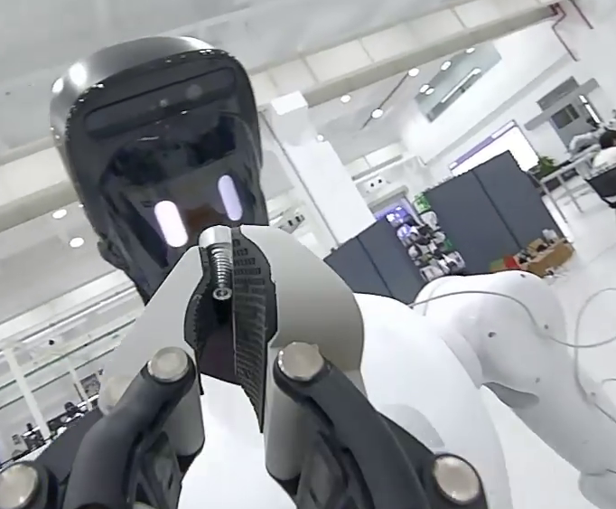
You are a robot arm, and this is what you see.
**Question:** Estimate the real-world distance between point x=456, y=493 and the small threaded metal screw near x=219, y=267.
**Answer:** 0.08 metres

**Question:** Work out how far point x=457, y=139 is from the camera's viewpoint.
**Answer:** 6.47 metres

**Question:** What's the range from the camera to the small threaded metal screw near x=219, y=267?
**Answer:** 0.13 metres

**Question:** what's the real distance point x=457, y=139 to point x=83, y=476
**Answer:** 6.95 metres

